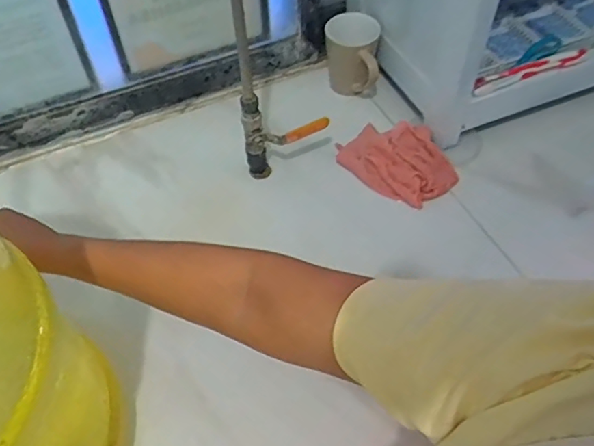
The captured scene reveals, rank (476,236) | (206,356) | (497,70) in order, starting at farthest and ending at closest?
(497,70), (476,236), (206,356)

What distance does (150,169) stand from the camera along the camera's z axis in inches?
29.75

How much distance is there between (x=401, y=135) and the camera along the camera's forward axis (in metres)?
0.77

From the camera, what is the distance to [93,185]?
2.417 feet

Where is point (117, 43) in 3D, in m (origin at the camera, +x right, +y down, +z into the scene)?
(-0.246, -0.247, 0.720)

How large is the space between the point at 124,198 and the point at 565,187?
2.064ft

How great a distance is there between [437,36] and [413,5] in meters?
0.06

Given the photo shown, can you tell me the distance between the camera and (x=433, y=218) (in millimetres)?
718

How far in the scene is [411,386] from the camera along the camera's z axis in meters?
0.29

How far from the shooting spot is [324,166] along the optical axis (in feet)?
2.52

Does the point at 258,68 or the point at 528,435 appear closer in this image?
the point at 528,435

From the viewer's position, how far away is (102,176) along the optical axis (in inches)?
29.32

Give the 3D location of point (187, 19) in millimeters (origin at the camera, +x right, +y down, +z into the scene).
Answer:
(-155, -288, 748)

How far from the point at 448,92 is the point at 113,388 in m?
0.55

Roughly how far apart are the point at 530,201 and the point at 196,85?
51.6 centimetres

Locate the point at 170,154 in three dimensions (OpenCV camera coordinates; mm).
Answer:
(-186, -100, 773)

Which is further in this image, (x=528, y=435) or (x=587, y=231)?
(x=587, y=231)

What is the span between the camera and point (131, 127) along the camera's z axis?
0.81 meters

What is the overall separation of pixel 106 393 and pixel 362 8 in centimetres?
64.3

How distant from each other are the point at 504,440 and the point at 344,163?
0.55 metres

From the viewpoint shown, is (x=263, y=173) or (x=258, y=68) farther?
(x=258, y=68)

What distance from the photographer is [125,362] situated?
585mm

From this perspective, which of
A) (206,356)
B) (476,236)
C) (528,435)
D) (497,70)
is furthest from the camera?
(497,70)
